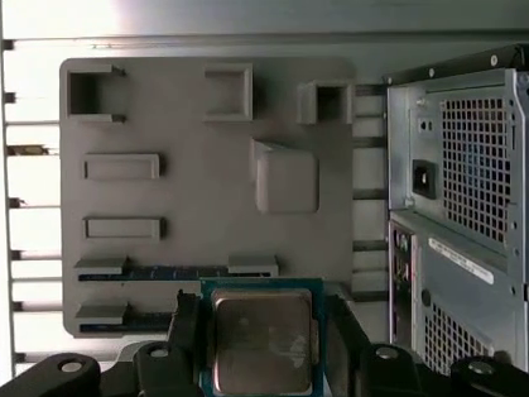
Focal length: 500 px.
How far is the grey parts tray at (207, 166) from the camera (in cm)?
37.4
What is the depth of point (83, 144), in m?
0.369
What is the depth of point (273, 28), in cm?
37.8
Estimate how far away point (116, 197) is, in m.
0.370
